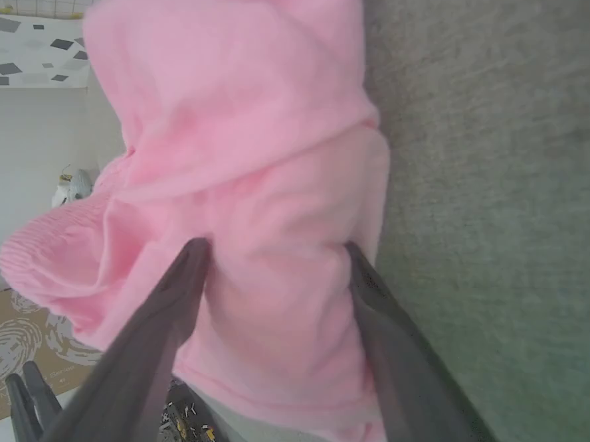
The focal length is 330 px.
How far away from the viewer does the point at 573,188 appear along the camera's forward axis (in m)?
0.069

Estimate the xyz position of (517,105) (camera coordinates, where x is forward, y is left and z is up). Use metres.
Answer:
(0.072, -0.046, 0.024)

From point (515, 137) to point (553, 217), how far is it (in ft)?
0.060

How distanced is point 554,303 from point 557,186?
0.026m

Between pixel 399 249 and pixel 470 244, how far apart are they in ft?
0.062

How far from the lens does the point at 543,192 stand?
0.073m

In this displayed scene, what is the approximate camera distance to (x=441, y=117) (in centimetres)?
8.3

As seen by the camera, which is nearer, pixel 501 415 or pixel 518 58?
pixel 518 58

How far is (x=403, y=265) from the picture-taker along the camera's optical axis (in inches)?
3.95

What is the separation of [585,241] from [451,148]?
0.106ft

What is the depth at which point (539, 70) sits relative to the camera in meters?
0.067

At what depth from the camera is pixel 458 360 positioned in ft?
0.317

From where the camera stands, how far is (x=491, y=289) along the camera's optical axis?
85 mm

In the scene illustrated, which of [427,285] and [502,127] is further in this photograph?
[427,285]

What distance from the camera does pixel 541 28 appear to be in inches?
2.58

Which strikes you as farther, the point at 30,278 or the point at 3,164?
the point at 3,164

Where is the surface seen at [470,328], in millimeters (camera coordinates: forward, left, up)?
(92, -46, -29)
